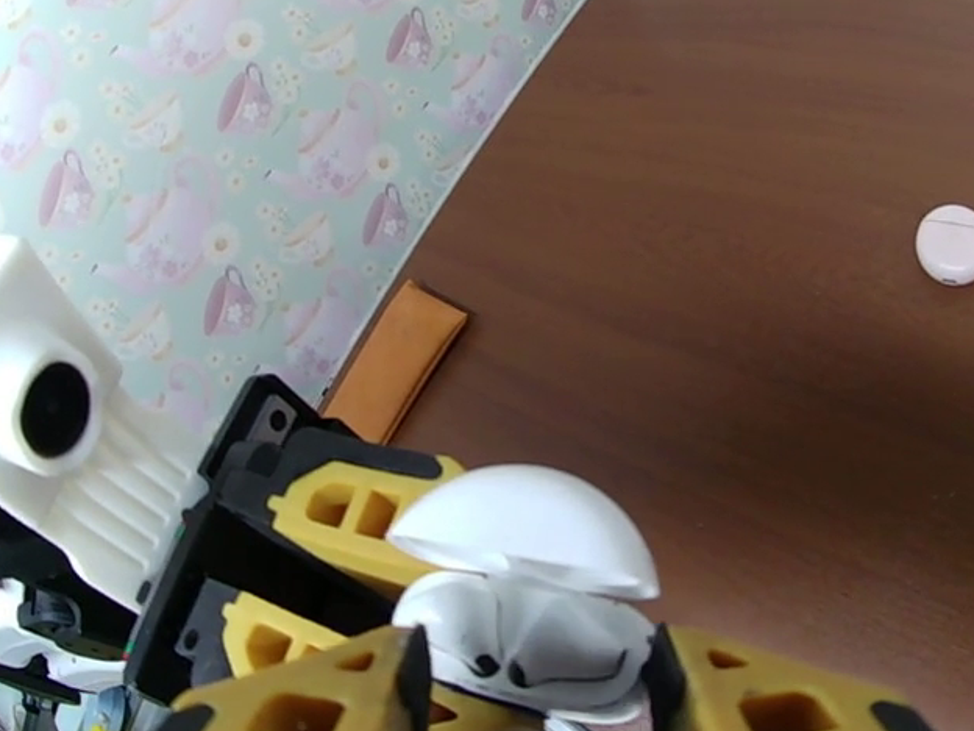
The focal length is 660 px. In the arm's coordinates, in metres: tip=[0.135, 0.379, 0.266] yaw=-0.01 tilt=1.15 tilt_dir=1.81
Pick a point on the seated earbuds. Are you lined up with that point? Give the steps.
Seated earbuds: at (542, 644)
Where the gripper would land if it went straight down: (576, 656)
Error right in the picture ≈ -0.005 m
Error up in the picture ≈ 0.002 m
Picture right, in the arm's axes = (cos(yaw), sin(yaw)) = (cos(-0.01), sin(-0.01)) = (1.000, -0.010)
Picture up, in the arm's axes = (-sin(yaw), cos(yaw)) = (0.010, 1.000)
Move = error right × picture right + error up × picture up = -0.005 × (1.000, -0.010) + 0.002 × (0.010, 1.000) = (-0.005, 0.002) m
Goal = tip + move = (0.135, 0.379) + (-0.005, 0.002) = (0.130, 0.381) m
Distance to move = √((-0.005)² + 0.002²) = 0.005 m
Lined up (within 0.02 m)? 0.005 < 0.02, so yes
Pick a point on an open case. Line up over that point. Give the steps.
Open case: at (525, 538)
Where the gripper would land if it went straight down: (576, 656)
Error right in the picture ≈ -0.004 m
Error up in the picture ≈ 0.019 m
Picture right, in the arm's axes = (cos(yaw), sin(yaw)) = (cos(-0.01), sin(-0.01)) = (1.000, -0.010)
Picture up, in the arm's axes = (-sin(yaw), cos(yaw)) = (0.010, 1.000)
Move = error right × picture right + error up × picture up = -0.004 × (1.000, -0.010) + 0.019 × (0.010, 1.000) = (-0.004, 0.019) m
Goal = tip + move = (0.135, 0.379) + (-0.004, 0.019) = (0.131, 0.398) m
Distance to move = √((-0.004)² + 0.019²) = 0.019 m
Already lined up (within 0.02 m)? 0.019 < 0.02, so yes
